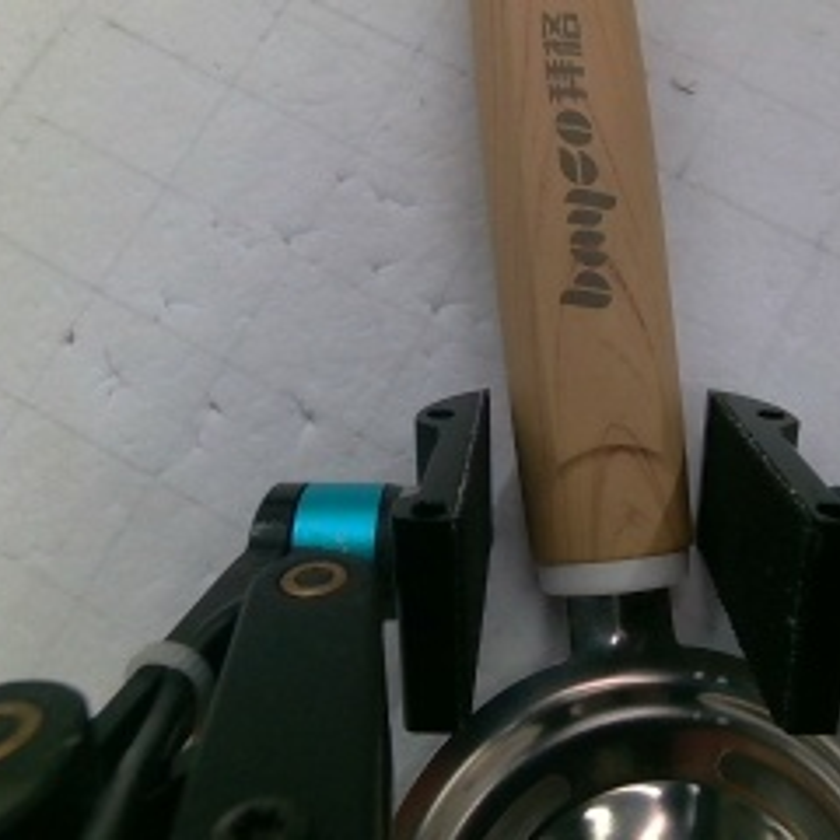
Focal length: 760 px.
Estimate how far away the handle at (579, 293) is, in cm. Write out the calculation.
Physical size ≈ 1.9 cm
Edges: (502, 302), (666, 284)
Apparent size = √((666 - 502)² + (302 - 284)²) = 165 px
Distance = focal length · physical size / apparent size = 760 · 1.9 / 165 = 8.8 cm
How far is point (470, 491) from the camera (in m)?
0.077
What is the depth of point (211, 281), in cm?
11.5
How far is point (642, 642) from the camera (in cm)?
8.5
